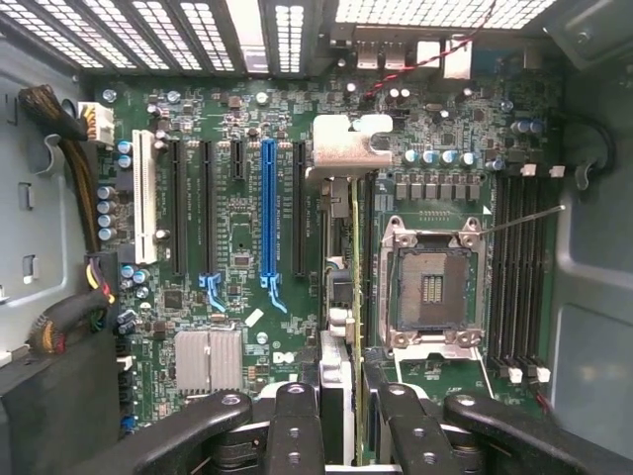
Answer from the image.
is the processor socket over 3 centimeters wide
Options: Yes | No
Yes
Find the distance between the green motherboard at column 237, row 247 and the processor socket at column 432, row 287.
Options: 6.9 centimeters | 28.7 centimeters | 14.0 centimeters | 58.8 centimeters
14.0 centimeters
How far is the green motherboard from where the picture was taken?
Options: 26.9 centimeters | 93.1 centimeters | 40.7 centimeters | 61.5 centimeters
26.9 centimeters
